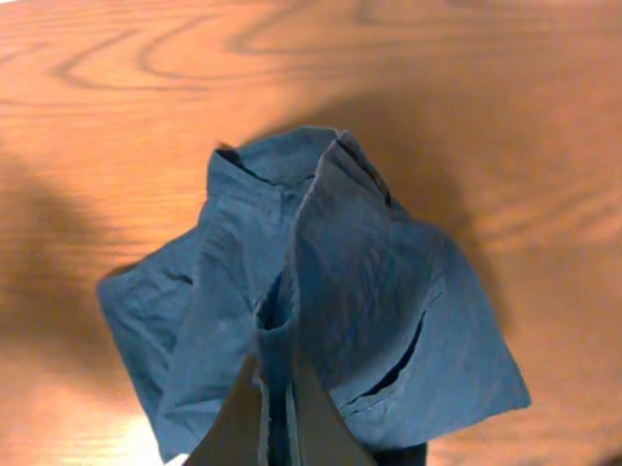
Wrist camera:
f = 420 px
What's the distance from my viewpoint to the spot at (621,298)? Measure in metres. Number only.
0.390
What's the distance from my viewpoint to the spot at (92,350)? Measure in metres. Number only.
0.399
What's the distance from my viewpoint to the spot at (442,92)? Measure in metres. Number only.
0.422
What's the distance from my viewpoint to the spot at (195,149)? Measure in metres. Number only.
0.424
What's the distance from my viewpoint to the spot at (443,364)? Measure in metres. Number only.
0.362
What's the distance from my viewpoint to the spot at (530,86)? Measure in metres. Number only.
0.420
